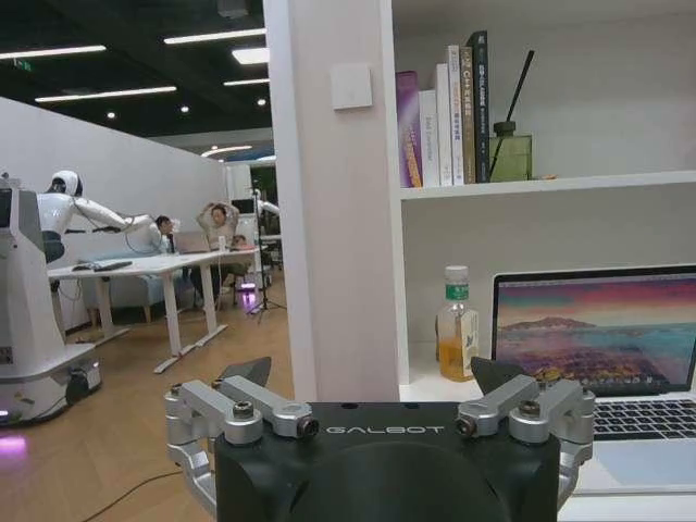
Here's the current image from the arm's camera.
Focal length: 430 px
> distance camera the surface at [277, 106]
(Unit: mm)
946 mm
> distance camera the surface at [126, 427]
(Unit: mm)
2193 mm
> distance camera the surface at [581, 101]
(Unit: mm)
903 mm
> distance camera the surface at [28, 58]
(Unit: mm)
5789 mm
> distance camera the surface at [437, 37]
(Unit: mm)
904 mm
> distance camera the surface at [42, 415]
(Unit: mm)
2288 mm
